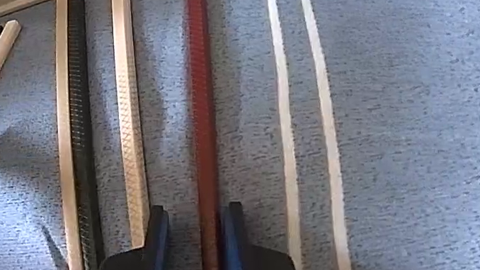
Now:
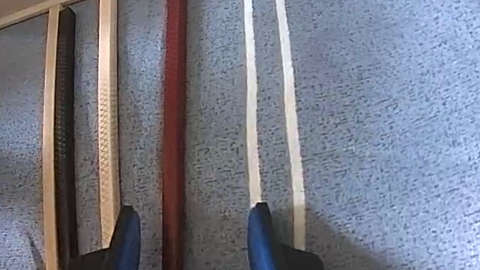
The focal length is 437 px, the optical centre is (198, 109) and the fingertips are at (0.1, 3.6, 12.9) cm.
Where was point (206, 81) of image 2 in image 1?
[233, 69]
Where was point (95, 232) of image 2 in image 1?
[122, 224]
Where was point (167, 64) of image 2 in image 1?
[191, 51]
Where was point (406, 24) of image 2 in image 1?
[431, 14]
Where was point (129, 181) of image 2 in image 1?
[157, 170]
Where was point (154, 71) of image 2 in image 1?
[176, 58]
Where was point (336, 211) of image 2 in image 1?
[375, 194]
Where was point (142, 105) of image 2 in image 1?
[166, 93]
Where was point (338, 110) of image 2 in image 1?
[370, 96]
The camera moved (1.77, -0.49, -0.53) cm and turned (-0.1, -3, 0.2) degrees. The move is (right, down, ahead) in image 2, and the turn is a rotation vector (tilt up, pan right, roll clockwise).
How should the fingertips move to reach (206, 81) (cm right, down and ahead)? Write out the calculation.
Match in image 1: (233, 69)
Lens distortion: small
Without the rotation = (233, 69) rotated by (0.1, 3, -0.2) degrees = (256, 68)
Parallax in x = 256 - 206 = 50 px
Pixels from centre = 256 - 198 = 58 px
Depth = (focal length * move right - pixels from centre * move ahead) / parallax = (437 * 1.77 - 58 * (-0.53)) / 50 = (773.49 - (-30.74)) / 50 = 804.23 / 50 = 16.1 cm
Right of the camera = (x - centre x) * depth / focal length = (206 - 198) * 16.1 / 437 = 0.3 cm
Down from the camera = (y - centre y) * depth / focal length = (81 - 109) * 16.1 / 437 = -1.0 cm
Offset = (right, down, depth) - fingertips = (0.3, -1.0, 16.1) - (0.1, 3.6, 12.9) = (0.2, -4.6, 3.2) cm
If I closed now, would that point be between the fingertips? no
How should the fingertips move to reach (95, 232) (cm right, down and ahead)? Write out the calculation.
Match in image 1: (122, 224)
Lens distortion: small
Without the rotation = (122, 224) rotated by (0.1, 3, -0.2) degrees = (146, 223)
Parallax in x = 146 - 95 = 51 px
Pixels from centre = 146 - 198 = -52 px
Depth = (focal length * move right - pixels from centre * move ahead) / parallax = (437 * 1.77 - (-52) * (-0.53)) / 51 = (773.49 - 27.56) / 51 = 745.93 / 51 = 14.6 cm
Right of the camera ≈ -3.6 cm
Down from the camera ≈ 4.3 cm
Offset = (right, down, depth) - fingertips = (-3.6, 4.3, 14.6) - (0.1, 3.6, 12.9) = (-3.7, 0.7, 1.7) cm
If I closed now, would that point be between the fingertips? maybe
